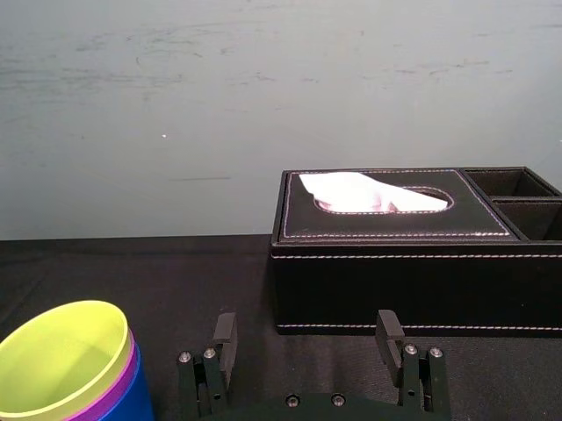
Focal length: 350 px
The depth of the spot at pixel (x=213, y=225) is 72.8 cm.
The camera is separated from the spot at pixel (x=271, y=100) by 58.3 cm.
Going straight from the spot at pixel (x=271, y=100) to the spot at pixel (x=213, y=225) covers 28.9 cm.
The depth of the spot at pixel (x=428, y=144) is 60.9 cm.
